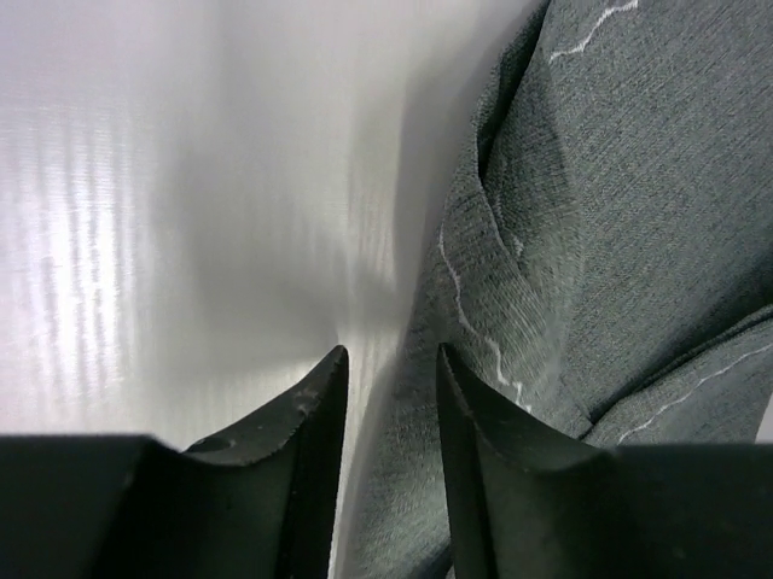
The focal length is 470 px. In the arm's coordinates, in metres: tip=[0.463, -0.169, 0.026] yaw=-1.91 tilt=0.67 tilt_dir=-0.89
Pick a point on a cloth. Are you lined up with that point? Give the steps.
Cloth: pixel (597, 278)
Spot straight below the gripper: (379, 342)
Error right in the picture: about 0.089 m
Error up in the picture: about 0.011 m
Picture right, in the arm's axes = (cos(yaw), sin(yaw)) = (cos(-1.91), sin(-1.91)) = (-0.333, -0.943)
Picture up, in the arm's axes = (-sin(yaw), cos(yaw)) = (0.943, -0.333)
Move = error right * picture right + error up * picture up = 0.089 * (-0.333, -0.943) + 0.011 * (0.943, -0.333) = (-0.019, -0.088) m
Target = tip + move = (0.463, -0.169) + (-0.019, -0.088) = (0.444, -0.257) m
Distance to move = sqrt((-0.019)^2 + (-0.088)^2) = 0.090 m
Lined up (within 0.02 m)? 0.090 >= 0.02, so no
